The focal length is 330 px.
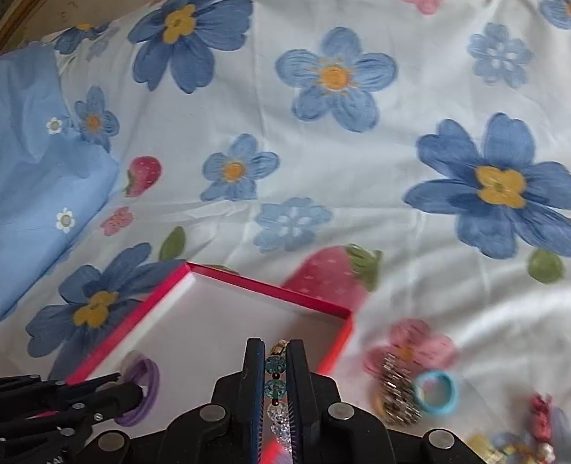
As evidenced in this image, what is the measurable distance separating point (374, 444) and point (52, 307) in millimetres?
540

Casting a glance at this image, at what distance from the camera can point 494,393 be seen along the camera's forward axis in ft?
0.66

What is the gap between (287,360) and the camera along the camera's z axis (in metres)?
0.10

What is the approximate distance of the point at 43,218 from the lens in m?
0.54

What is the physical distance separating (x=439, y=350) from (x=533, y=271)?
0.500 ft

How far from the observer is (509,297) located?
0.866ft

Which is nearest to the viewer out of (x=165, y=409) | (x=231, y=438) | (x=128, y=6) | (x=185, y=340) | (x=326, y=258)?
(x=231, y=438)

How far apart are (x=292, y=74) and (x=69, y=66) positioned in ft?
2.05

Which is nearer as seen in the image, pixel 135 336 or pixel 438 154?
pixel 135 336

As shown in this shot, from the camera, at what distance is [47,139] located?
664mm

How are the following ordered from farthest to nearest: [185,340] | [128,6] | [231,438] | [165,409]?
1. [128,6]
2. [185,340]
3. [165,409]
4. [231,438]

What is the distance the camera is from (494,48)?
1.232ft

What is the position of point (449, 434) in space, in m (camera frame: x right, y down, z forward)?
(0.043, 0.050, 0.064)

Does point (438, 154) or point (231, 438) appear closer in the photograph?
point (231, 438)

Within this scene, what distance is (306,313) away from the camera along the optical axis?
301 millimetres

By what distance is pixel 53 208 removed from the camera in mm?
556

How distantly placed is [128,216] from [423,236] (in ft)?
1.72

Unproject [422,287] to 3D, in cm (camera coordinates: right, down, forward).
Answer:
(14.0, 5.4, 31.2)

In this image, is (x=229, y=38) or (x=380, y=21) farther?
(x=229, y=38)

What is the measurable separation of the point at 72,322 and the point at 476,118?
67.2 cm

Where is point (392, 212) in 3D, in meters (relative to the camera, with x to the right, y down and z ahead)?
(0.141, -0.027, 0.420)

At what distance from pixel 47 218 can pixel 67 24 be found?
78.0cm

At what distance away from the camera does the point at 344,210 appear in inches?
17.64
